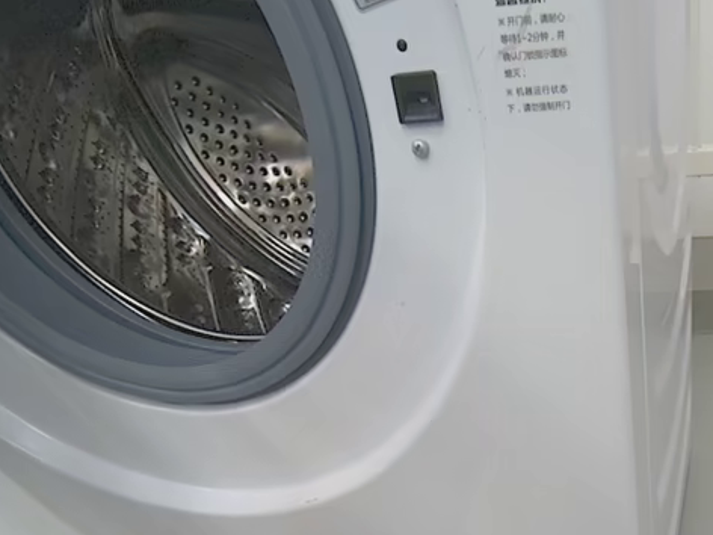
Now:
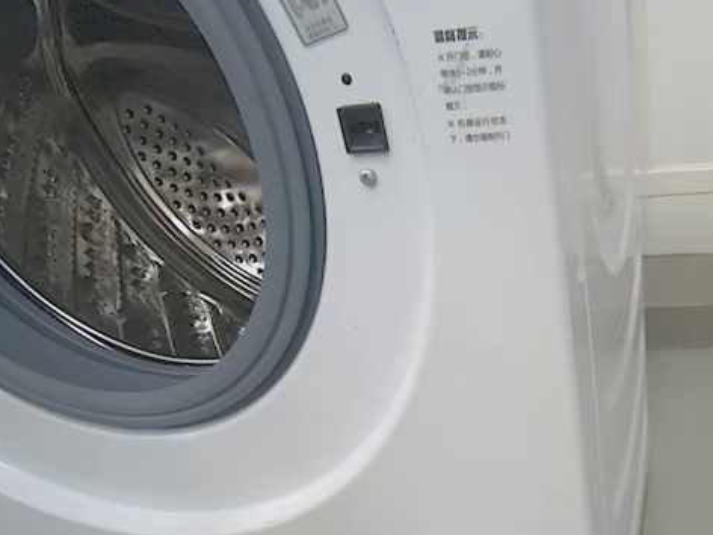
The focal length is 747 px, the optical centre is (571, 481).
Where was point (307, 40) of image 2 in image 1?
[362, 4]
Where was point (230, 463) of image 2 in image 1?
[273, 440]
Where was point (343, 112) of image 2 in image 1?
[397, 80]
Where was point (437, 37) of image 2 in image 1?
[498, 0]
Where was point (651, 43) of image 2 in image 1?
[703, 18]
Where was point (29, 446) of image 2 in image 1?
[74, 419]
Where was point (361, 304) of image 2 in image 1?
[410, 281]
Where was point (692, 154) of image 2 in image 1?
out of view
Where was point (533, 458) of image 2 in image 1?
[581, 443]
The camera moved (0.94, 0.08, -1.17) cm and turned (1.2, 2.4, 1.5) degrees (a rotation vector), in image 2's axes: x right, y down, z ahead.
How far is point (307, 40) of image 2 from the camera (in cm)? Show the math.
In image 1: (362, 4)
Lens distortion: too large to triangulate
Estimated depth ≈ 32.8 cm
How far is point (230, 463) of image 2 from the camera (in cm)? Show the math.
In image 1: (273, 440)
Lens distortion: small
With the camera's turn undone = (273, 440) rotated by (-1.2, -2.4, -1.5) degrees = (236, 463)
Disparity in x = 236 - 230 = 6 px, too small to triangulate
Estimated depth ≈ 48.3 cm
